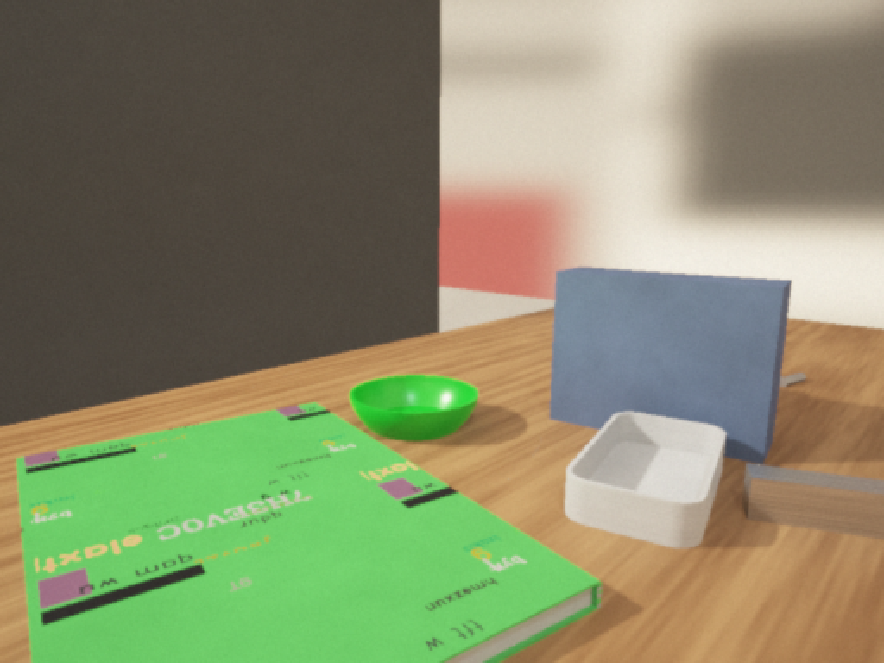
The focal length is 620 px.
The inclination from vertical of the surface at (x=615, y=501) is 0°.
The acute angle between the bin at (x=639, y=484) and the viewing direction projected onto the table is 29°.
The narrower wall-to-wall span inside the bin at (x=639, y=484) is 0.05 m.
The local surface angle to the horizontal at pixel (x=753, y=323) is 90°.
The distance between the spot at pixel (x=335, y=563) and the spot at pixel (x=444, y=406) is 0.19 m.
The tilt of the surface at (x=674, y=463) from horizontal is 0°.
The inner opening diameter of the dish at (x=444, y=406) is 0.07 m.
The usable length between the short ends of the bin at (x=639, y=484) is 0.10 m.
